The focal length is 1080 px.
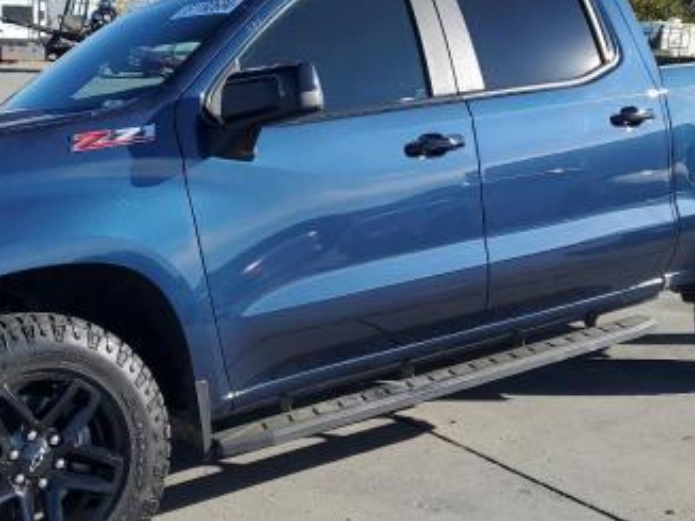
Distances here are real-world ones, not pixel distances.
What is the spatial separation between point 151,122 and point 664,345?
11.7ft

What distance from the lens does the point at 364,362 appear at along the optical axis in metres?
3.77

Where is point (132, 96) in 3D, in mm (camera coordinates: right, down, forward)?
(-683, -521, 3392)

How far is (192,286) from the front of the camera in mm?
3235

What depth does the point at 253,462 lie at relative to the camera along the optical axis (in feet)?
13.7

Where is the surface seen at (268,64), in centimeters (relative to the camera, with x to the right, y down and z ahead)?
(-26, -65, 358)

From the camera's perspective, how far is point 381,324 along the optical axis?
146 inches

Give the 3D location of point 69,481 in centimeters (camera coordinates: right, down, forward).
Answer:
(-81, 65, 311)

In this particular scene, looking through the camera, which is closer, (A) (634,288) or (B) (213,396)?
(B) (213,396)

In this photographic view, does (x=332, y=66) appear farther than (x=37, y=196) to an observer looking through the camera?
Yes

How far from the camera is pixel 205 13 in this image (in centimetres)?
375

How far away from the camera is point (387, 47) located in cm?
385

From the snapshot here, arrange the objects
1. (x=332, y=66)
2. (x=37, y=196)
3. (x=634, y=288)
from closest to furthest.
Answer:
(x=37, y=196)
(x=332, y=66)
(x=634, y=288)

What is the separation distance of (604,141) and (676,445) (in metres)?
1.24

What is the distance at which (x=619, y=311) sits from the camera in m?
5.13

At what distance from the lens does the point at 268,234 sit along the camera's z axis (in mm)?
3377

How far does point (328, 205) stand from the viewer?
3491mm

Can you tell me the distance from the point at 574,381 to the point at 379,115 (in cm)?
208

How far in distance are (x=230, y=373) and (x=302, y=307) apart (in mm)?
316

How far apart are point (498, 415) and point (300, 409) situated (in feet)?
4.26

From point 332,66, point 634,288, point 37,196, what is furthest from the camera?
point 634,288

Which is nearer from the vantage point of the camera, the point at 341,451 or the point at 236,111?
the point at 236,111

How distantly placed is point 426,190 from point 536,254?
23.5 inches
